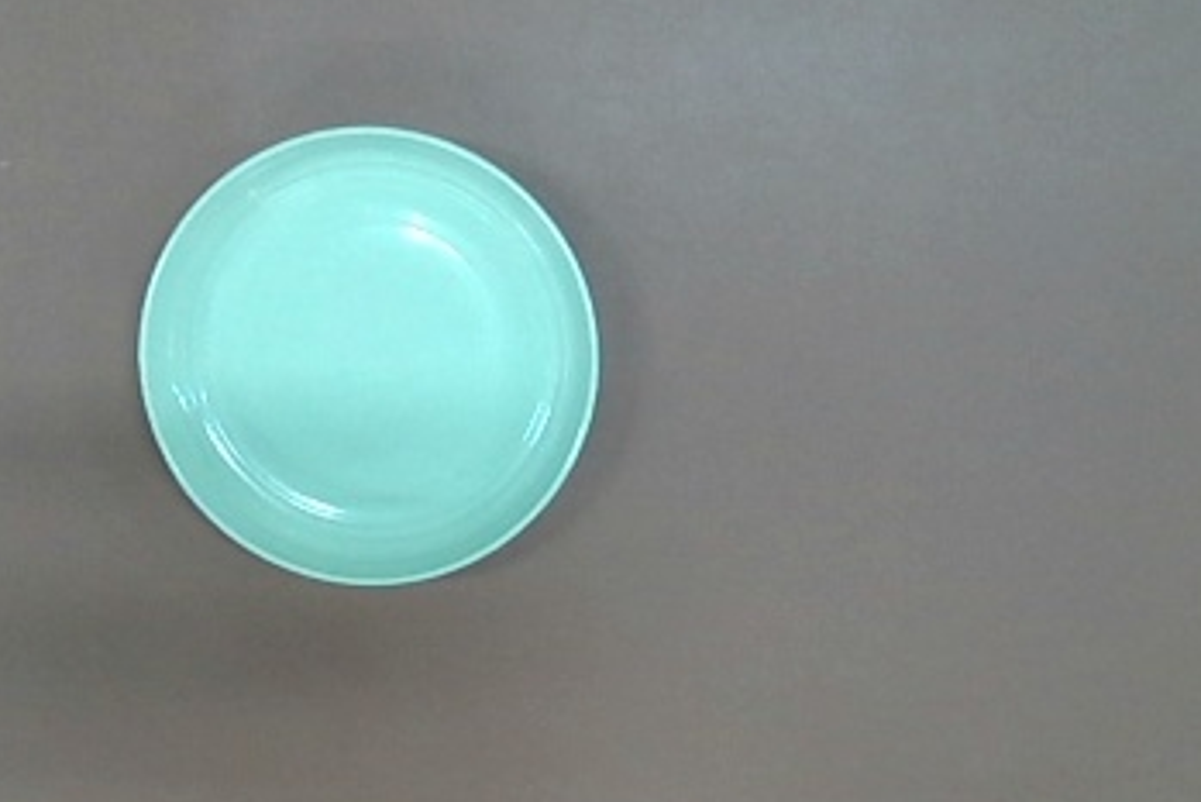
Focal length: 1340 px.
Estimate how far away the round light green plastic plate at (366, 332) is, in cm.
57.8
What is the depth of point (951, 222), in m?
0.578
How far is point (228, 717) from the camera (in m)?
0.632
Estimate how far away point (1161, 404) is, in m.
0.589
